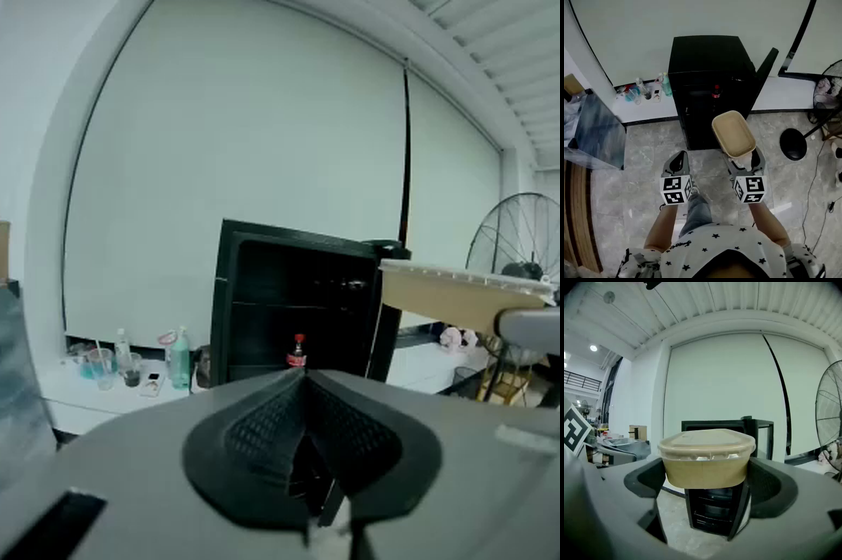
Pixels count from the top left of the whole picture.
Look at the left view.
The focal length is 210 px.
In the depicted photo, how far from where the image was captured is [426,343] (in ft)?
4.911

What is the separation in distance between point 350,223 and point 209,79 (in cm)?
101.7

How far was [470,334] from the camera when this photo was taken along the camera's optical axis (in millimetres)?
1410

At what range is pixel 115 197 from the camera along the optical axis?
754mm

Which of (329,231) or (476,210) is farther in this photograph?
(476,210)

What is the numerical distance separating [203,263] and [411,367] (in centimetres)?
142.1

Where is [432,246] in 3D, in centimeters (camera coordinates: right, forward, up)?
(102.3, 121.8, 21.9)

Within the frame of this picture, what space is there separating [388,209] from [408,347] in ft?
3.435

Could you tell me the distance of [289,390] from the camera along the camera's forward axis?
3.81 inches

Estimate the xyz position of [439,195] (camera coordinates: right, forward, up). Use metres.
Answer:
(1.115, 1.192, 0.587)

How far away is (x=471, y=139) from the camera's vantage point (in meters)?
1.287

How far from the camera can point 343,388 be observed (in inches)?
3.37

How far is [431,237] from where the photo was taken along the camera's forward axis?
1.204 metres

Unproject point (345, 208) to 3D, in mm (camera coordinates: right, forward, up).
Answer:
(332, 1024, 371)

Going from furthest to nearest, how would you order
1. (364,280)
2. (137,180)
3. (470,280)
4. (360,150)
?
(360,150)
(137,180)
(364,280)
(470,280)

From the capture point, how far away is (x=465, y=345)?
1419 mm

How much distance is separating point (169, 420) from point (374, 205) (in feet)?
4.082

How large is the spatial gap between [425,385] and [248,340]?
128.5cm

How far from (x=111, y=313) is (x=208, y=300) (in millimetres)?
443

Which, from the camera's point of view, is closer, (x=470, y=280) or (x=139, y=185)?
(x=470, y=280)

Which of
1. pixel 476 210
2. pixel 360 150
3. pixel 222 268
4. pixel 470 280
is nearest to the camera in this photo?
pixel 470 280

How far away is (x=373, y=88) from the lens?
37.78 inches

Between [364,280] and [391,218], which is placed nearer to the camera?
[364,280]
